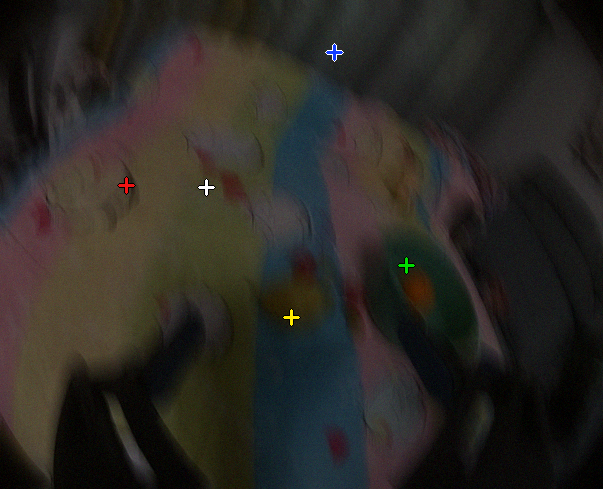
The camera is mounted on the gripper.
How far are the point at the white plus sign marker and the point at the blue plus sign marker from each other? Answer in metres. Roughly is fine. 0.87
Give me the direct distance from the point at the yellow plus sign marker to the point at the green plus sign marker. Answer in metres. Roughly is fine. 0.25
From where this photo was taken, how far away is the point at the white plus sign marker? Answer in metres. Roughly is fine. 0.31
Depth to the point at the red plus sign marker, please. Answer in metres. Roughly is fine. 0.24
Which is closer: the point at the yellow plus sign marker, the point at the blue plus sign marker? point at the yellow plus sign marker
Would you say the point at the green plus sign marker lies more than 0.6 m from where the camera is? no
